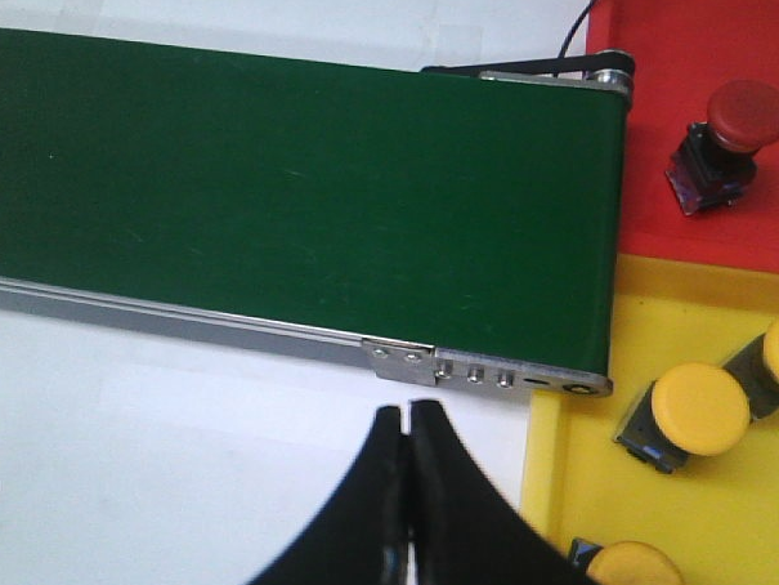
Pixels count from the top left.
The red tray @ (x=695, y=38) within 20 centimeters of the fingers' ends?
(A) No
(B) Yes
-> A
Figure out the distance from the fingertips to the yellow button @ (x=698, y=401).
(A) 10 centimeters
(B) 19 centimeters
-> B
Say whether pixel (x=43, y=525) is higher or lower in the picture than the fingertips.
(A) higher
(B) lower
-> B
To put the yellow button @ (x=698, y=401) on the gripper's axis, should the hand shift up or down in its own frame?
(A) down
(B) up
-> A
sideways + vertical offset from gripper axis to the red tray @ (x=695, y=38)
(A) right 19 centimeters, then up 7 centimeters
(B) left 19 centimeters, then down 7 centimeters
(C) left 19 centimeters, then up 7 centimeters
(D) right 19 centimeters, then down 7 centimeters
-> A
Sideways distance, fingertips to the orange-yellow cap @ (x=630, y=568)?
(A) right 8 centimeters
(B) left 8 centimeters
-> A
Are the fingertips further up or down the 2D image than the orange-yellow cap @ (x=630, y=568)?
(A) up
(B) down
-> A
